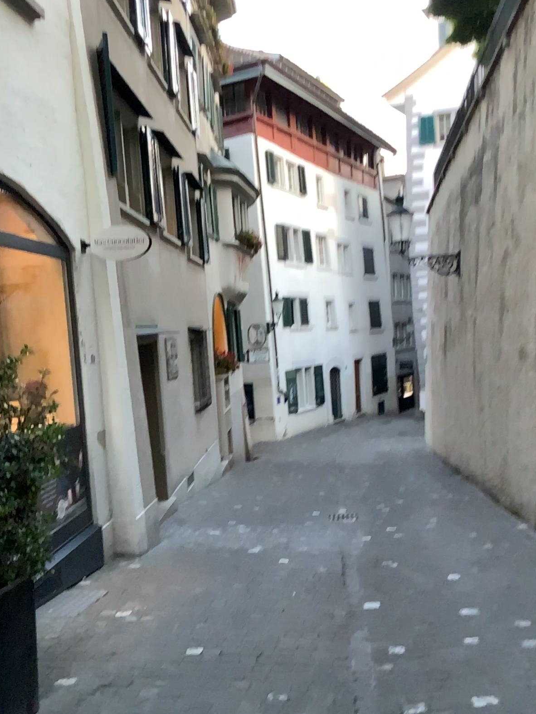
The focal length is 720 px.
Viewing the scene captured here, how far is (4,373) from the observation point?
2987 mm

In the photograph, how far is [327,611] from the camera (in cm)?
441

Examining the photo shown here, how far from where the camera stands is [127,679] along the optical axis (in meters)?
3.44

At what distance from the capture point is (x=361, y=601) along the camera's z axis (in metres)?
4.57

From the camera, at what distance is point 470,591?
182 inches

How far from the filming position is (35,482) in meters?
2.97

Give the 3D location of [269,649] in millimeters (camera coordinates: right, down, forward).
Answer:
(10, 1557, 3801)

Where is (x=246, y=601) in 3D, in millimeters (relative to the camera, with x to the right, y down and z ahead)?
(-143, 1598, 4676)

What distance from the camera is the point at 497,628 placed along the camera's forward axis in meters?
3.91

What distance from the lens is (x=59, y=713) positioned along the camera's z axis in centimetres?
308

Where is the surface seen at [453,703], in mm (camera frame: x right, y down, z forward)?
(791, 1478, 3018)

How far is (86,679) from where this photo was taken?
3.44 m
